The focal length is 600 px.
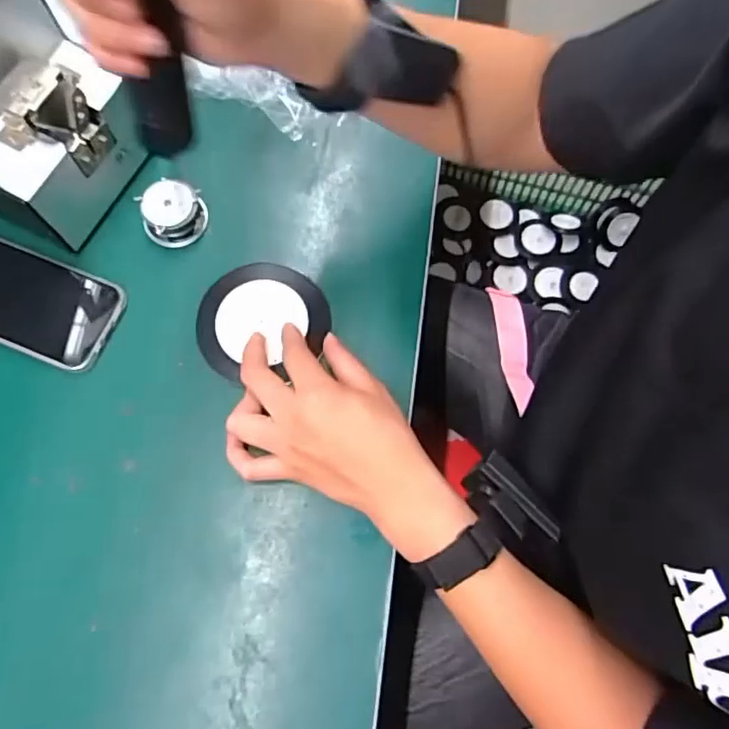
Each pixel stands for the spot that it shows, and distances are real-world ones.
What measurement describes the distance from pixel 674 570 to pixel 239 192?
0.415 meters

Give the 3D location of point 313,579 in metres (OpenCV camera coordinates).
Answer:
(-0.035, 0.149, 0.412)

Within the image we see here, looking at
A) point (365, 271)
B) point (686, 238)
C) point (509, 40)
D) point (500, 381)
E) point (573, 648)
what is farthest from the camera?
point (500, 381)

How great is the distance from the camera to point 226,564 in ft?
1.359

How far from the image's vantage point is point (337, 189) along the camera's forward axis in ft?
1.618

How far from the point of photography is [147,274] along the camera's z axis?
18.66 inches

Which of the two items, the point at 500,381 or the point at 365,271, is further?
the point at 500,381

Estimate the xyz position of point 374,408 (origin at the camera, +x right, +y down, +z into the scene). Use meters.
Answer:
(0.007, 0.029, 0.394)

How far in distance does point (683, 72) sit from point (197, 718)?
470 millimetres

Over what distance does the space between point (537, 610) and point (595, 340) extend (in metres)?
0.171

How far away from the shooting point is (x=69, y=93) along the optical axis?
406mm

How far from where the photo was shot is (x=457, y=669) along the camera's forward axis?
534mm

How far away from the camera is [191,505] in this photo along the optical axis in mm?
425

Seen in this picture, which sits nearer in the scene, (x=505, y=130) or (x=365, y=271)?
(x=505, y=130)

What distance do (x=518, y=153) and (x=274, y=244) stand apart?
0.687 ft

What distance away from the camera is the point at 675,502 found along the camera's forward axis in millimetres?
268

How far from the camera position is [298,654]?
39.8 centimetres

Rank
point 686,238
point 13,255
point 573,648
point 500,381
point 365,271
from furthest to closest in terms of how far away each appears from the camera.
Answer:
point 500,381
point 365,271
point 13,255
point 573,648
point 686,238

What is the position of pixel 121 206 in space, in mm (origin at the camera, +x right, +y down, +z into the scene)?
(-195, -126, 478)

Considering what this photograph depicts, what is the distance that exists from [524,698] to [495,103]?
0.387m

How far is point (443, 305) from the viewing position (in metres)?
0.661

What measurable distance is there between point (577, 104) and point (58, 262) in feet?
1.282

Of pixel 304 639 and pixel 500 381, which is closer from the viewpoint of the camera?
pixel 304 639
